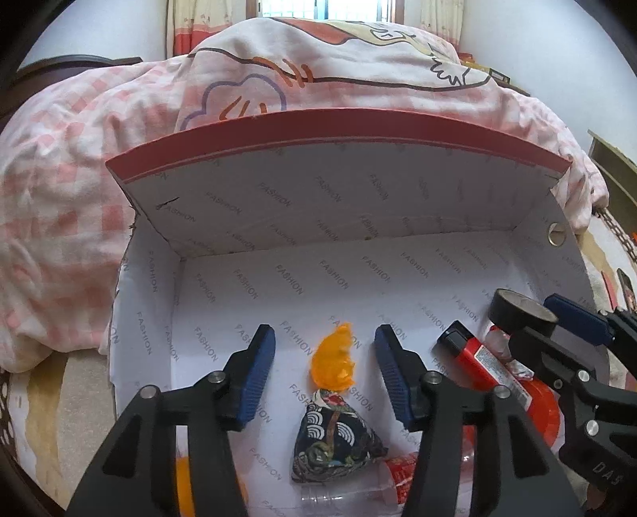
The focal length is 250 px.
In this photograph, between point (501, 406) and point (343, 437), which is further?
point (343, 437)

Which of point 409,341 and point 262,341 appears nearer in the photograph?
point 262,341

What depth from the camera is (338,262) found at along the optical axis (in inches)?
5.84

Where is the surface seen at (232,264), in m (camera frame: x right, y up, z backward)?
(-0.057, 0.002, -0.145)

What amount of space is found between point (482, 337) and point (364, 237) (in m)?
0.102

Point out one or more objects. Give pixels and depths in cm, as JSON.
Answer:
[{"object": "lighter", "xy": [478, 358], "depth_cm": 10.4}, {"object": "black tape roll", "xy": [522, 312], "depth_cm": 9.5}, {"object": "orange tuft", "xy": [333, 362], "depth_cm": 10.7}, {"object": "dark patterned pouch", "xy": [335, 442], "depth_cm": 7.5}, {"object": "box lid", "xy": [335, 131], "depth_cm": 8.5}, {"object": "white shoe box", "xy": [223, 278], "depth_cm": 14.0}]

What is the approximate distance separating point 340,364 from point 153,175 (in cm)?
12.1

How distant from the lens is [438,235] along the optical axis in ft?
0.528

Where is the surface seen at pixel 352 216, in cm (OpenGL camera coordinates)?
(1.6, 2.9, -13.7)

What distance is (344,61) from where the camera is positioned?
0.406ft

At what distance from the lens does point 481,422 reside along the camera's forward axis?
0.059 meters

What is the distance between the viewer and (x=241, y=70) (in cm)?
11.4

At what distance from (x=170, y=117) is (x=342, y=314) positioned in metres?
0.163

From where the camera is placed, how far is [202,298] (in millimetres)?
134

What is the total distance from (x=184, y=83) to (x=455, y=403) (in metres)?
0.218

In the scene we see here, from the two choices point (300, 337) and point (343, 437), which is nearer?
point (343, 437)

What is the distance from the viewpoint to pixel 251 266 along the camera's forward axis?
0.145 meters

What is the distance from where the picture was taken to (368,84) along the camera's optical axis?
0.409 ft
